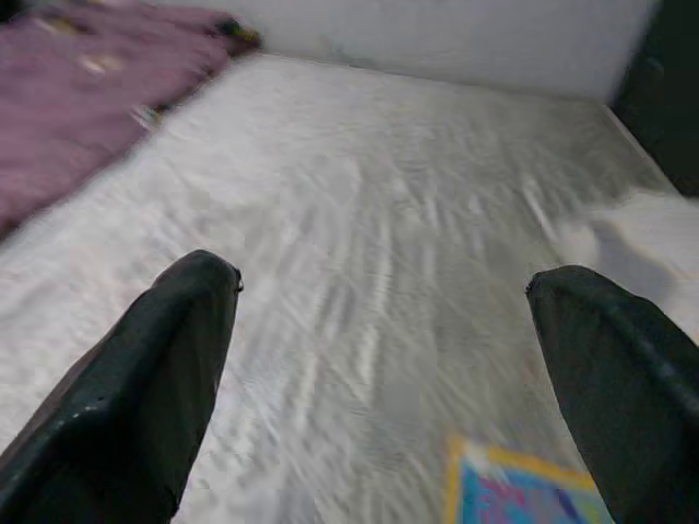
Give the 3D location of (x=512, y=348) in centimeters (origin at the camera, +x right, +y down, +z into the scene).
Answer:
(20.8, 11.3, 56.3)

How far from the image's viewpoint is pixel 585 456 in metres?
0.082

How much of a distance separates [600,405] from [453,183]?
32.19 inches

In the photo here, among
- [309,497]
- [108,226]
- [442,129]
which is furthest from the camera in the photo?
[442,129]

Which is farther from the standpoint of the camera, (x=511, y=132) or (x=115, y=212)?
(x=511, y=132)

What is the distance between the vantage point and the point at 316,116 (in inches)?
40.79

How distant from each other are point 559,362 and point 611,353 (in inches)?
0.73

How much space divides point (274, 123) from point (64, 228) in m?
0.486

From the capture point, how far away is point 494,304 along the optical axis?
0.620m

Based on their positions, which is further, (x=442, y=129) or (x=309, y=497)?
(x=442, y=129)

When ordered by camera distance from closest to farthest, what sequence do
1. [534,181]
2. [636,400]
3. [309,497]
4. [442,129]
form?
[636,400] → [309,497] → [534,181] → [442,129]

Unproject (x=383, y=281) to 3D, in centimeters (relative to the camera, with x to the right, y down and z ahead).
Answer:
(5.1, 3.1, 63.2)

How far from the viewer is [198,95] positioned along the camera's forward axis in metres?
1.069

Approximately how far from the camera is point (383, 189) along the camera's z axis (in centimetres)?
82.1

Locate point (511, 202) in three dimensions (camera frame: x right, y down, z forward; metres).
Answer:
(0.306, -0.107, 0.833)

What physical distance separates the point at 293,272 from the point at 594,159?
2.533 ft

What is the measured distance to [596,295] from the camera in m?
0.081

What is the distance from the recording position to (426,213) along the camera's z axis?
77.6 cm

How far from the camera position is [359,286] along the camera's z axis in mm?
619

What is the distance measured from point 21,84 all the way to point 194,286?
118.3 cm

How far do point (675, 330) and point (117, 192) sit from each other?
0.803m

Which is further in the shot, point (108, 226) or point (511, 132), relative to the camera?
point (511, 132)

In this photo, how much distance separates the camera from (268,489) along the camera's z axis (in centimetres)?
40.4
